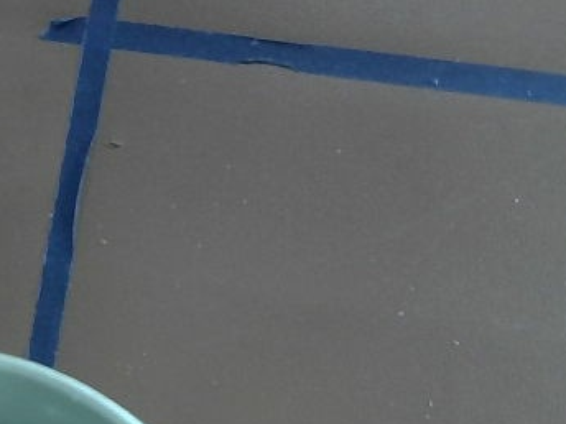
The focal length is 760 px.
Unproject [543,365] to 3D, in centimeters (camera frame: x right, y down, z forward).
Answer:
(8.3, 4.9, 25.0)

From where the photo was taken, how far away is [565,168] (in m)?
0.26

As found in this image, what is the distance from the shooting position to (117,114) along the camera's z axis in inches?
10.09

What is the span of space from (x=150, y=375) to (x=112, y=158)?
0.07 meters

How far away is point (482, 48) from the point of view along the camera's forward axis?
26.3 cm

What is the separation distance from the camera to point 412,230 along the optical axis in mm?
254

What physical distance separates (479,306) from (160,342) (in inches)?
4.09

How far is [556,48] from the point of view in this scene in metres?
0.26

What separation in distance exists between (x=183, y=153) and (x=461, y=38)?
99 millimetres

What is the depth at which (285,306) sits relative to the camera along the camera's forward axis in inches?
9.81

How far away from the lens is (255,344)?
24.7 cm

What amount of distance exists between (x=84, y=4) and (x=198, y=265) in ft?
0.32

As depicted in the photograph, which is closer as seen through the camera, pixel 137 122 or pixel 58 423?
pixel 58 423

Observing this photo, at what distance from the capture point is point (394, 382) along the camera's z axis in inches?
9.73

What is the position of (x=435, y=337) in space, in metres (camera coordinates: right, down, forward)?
(0.049, 0.041, 0.250)

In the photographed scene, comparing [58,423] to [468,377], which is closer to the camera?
[58,423]

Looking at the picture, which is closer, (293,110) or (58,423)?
(58,423)

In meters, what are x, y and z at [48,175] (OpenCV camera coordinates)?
(-0.079, -0.013, 0.253)

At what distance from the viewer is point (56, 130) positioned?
0.836 feet

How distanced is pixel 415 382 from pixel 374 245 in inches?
1.81

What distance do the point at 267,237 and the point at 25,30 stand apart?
110 mm
